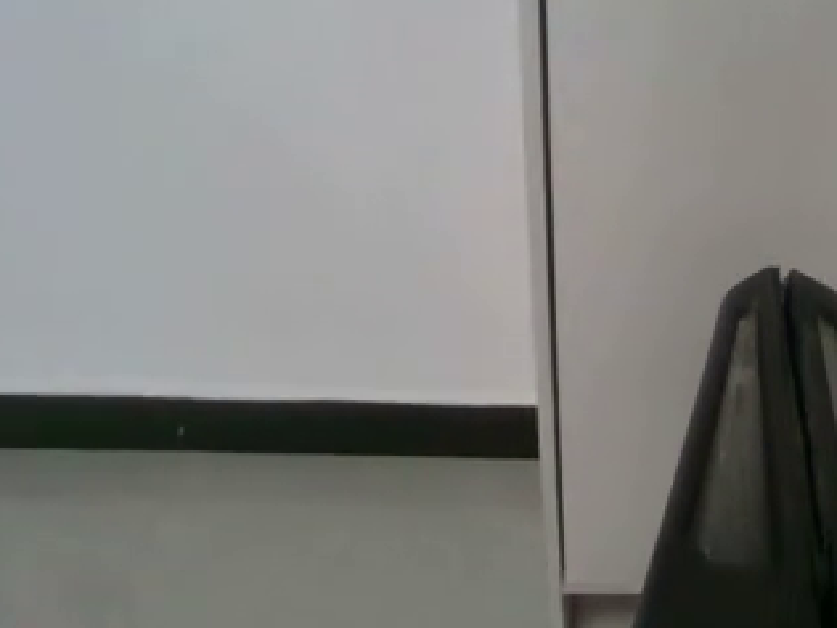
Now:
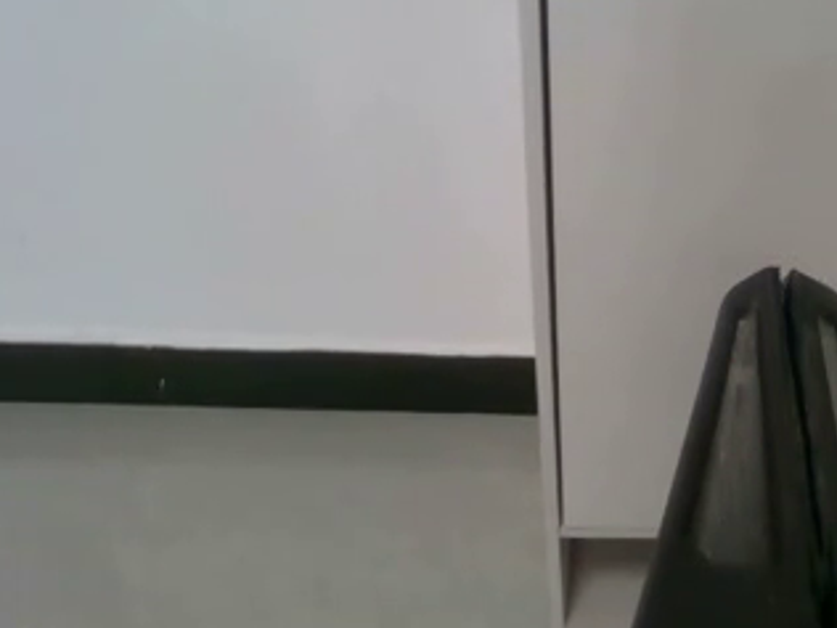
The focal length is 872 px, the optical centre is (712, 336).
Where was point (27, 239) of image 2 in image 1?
[55, 299]
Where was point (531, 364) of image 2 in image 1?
[532, 409]
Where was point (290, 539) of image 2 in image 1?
[303, 584]
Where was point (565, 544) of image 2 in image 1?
[566, 595]
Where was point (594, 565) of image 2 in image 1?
[595, 612]
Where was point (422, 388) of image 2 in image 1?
[429, 435]
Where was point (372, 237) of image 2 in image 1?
[382, 296]
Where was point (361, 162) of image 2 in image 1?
[373, 229]
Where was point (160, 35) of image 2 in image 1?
[185, 115]
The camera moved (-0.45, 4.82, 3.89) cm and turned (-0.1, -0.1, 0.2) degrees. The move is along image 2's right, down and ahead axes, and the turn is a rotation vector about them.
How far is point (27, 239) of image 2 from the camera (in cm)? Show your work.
Match in image 1: (55, 299)
Lens distortion: small
Without the rotation = (55, 299) rotated by (0.1, 0.1, -0.2) degrees = (57, 300)
Disparity in y = 300 − 239 = 61 px
Pixels from centre = 300 − 336 = -36 px
Depth = (focal length × move down − pixels from centre × move ahead) ÷ disparity = (872 × 4.82 − (-36) × 3.89) ÷ 61 = (4203.04 − (-140.04)) ÷ 61 = 4343.08 ÷ 61 = 71.2 cm
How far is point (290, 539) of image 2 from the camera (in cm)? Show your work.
Match in image 1: (303, 584)
Lens distortion: small
Without the rotation = (303, 584) rotated by (0.1, 0.1, -0.2) degrees = (306, 584)
Disparity in y = 584 − 539 = 45 px
Pixels from centre = 584 − 336 = 248 px
Depth = (focal length × move down − pixels from centre × move ahead) ÷ disparity = (872 × 4.82 − 248 × 3.89) ÷ 45 = (4203.04 − 964.72) ÷ 45 = 3238.32 ÷ 45 = 72.0 cm
